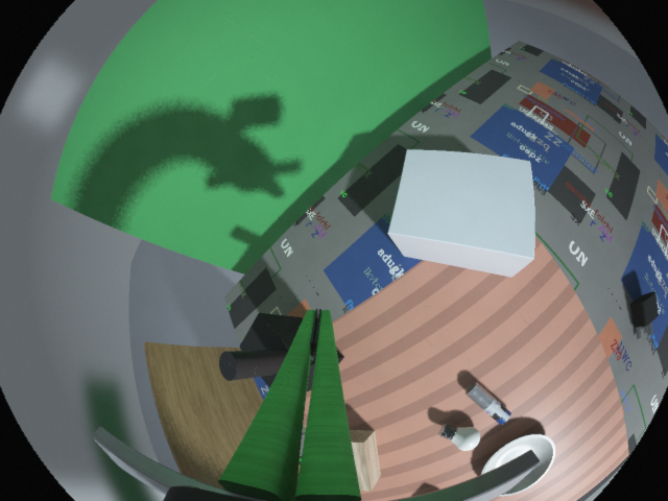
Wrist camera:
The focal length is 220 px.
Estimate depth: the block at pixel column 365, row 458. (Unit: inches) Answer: Depth: 7.1 in.
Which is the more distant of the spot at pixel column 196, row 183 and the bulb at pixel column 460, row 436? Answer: The spot at pixel column 196, row 183 is more distant.
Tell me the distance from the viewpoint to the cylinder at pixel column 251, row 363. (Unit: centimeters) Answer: I'd say 16.2 cm.
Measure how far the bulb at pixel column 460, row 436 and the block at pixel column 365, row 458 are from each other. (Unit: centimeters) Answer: approx 11.1 cm
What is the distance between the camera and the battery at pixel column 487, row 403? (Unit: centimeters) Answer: Roughly 15.9 cm.
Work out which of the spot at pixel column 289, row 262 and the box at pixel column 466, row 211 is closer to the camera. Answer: Closer: the box at pixel column 466, row 211
